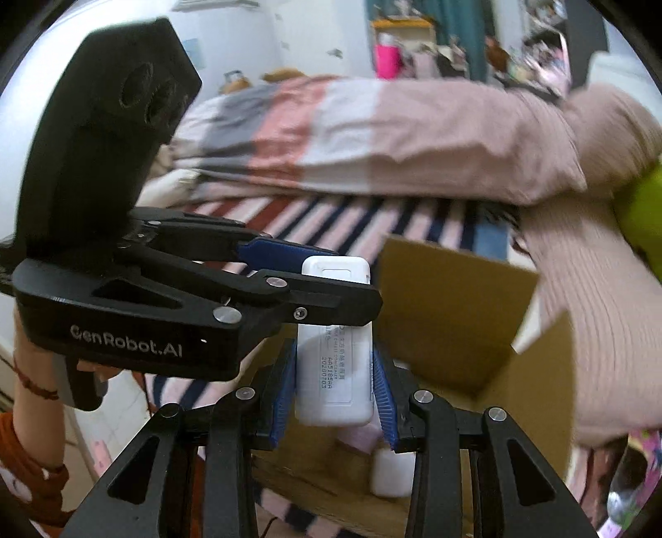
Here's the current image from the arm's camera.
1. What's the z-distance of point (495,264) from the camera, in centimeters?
15.4 cm
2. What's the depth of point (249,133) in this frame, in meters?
0.569 m
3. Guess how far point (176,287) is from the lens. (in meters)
0.069 m
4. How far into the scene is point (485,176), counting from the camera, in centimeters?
36.6 cm
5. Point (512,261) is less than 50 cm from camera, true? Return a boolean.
True
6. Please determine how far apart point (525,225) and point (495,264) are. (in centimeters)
36.6 cm
